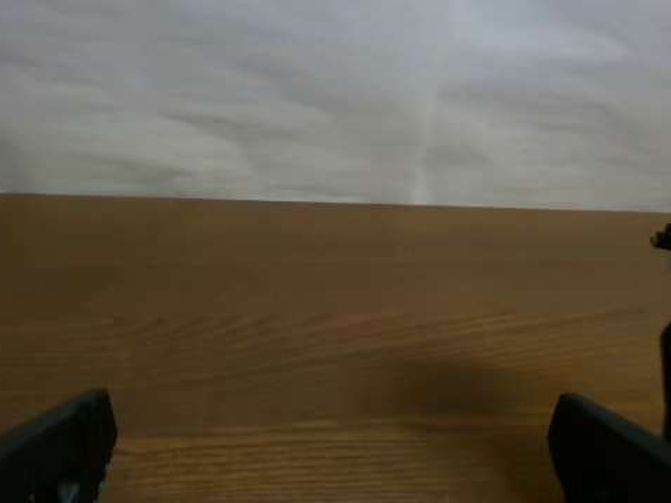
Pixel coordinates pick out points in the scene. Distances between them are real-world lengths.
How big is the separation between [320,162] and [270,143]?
75 millimetres

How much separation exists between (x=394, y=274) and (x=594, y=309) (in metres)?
0.216

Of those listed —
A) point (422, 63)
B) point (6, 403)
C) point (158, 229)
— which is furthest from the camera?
point (422, 63)

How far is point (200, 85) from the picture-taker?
559 mm

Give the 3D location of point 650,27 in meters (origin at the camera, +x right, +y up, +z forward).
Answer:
(0.424, 0.302, 0.613)

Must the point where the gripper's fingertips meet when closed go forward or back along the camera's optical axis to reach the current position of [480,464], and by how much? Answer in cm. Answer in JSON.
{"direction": "forward", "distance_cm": 20.5}

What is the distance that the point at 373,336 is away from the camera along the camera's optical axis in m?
0.408

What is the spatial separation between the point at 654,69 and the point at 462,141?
28.9 centimetres

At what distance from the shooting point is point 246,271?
478 millimetres

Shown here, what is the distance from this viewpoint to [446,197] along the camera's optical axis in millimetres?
698

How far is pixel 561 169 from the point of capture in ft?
2.321

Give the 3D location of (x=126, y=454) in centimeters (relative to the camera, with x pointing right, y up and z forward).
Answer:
(-13.1, -12.7, 27.9)

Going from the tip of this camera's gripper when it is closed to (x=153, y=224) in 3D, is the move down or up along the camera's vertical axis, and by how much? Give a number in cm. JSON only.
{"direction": "up", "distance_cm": 6.9}

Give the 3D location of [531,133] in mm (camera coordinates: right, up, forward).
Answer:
(287, 173, 665)

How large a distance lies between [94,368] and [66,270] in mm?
154

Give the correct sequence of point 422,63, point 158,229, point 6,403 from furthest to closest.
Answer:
point 422,63 > point 158,229 > point 6,403

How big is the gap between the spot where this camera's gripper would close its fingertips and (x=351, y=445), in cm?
22.8

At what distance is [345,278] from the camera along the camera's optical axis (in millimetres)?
488

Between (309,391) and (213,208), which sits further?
(213,208)

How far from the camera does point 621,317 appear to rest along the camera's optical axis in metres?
0.481

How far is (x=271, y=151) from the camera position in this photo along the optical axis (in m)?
0.616

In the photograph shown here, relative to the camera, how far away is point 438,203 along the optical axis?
2.296ft

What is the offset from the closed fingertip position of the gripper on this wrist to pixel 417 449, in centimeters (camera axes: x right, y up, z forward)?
(5.7, -9.8, 21.0)

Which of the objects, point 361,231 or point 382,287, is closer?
point 382,287

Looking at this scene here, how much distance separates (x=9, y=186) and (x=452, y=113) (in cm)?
59.9

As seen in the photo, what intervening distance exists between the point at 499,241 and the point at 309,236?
0.259 metres
